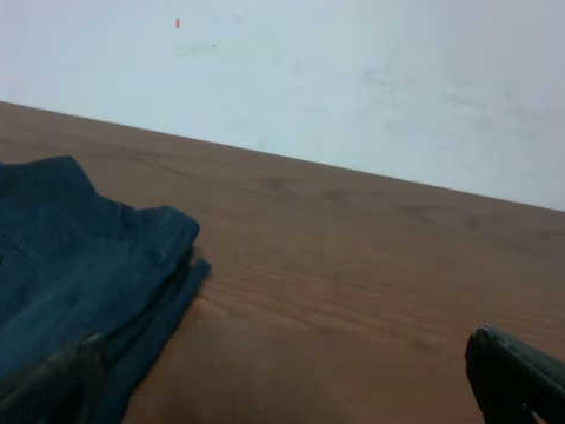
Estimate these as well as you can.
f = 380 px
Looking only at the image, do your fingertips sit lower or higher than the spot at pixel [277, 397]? In the image, the fingertips appear higher than the spot at pixel [277, 397].
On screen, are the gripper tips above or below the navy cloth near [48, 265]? In the camera image, the gripper tips are below the navy cloth near [48, 265].
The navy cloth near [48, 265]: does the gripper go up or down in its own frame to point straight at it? You'd move down.
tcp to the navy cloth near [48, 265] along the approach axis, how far Close to 17.9 centimetres.
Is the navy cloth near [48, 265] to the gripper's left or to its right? Should be left.
